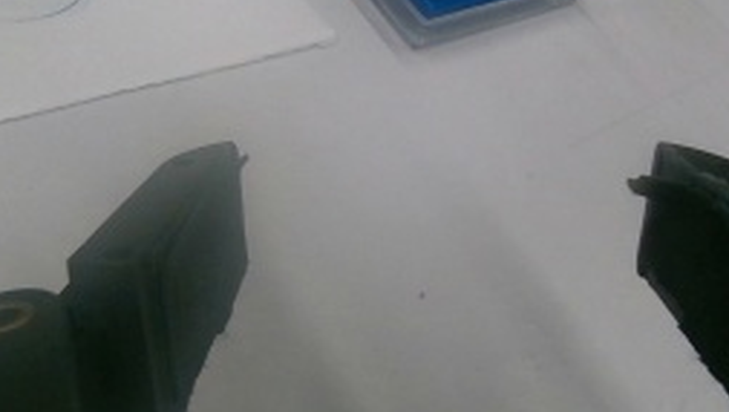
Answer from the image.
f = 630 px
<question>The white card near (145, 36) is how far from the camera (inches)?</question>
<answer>around 7.3 inches</answer>
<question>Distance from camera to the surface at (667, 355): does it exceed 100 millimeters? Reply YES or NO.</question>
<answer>YES</answer>
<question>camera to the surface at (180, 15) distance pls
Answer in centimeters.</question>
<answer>around 19.4 centimeters</answer>
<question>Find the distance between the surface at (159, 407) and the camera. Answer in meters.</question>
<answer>around 0.072 meters</answer>
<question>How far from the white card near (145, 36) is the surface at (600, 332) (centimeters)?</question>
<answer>around 15.6 centimeters</answer>
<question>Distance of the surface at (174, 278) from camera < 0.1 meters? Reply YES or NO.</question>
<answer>YES</answer>
